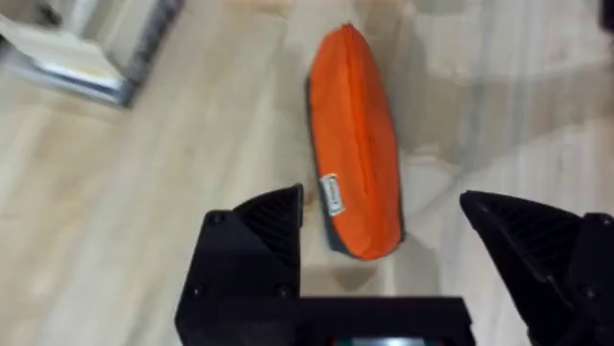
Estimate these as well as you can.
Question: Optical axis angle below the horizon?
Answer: ~73°.

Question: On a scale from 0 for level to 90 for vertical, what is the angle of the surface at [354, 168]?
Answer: ~60°.

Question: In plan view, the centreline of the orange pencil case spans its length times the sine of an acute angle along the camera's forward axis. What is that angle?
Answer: ~84°.

